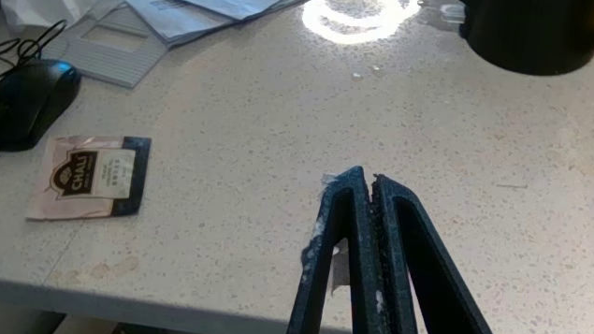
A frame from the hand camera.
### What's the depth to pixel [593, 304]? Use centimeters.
42.0

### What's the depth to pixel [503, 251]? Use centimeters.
45.5

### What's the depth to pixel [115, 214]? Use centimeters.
49.0

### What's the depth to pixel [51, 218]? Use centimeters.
48.8

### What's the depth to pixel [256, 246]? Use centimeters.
46.6

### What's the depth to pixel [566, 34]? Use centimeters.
57.3

